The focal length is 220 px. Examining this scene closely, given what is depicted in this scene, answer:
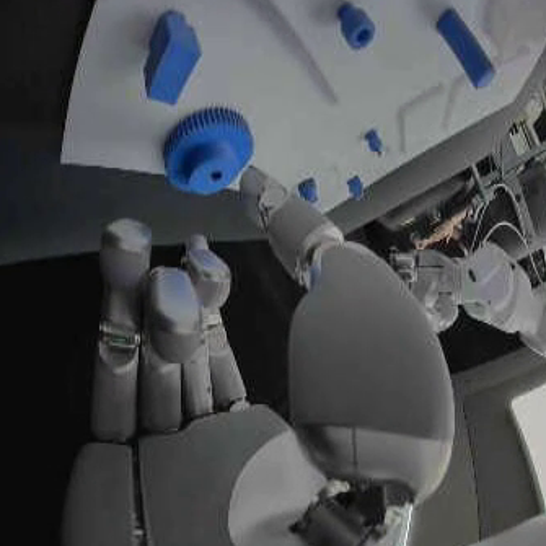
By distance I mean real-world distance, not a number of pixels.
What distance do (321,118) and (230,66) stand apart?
89 millimetres

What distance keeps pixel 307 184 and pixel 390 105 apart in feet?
0.371

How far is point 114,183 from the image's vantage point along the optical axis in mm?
130

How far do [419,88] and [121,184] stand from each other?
257 mm

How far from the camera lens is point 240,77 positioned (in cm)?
9.9

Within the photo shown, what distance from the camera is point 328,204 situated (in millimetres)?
372

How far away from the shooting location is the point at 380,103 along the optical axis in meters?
0.157

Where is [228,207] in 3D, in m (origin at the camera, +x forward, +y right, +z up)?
(0.250, -0.051, 0.062)

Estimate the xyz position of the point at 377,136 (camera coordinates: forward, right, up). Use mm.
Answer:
(194, 107, 110)

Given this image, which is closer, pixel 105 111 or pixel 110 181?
pixel 105 111

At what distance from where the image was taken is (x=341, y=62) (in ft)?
0.351

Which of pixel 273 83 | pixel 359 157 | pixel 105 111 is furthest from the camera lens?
pixel 359 157

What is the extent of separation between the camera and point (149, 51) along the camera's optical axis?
0.066 metres

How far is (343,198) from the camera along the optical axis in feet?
1.210

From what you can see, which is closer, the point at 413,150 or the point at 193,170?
the point at 193,170

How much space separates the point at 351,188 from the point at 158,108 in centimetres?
26.7

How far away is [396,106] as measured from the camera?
0.167 metres

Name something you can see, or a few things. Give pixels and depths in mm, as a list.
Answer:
- blue block (171,56): 53 mm
- blue gear (207,150): 119 mm
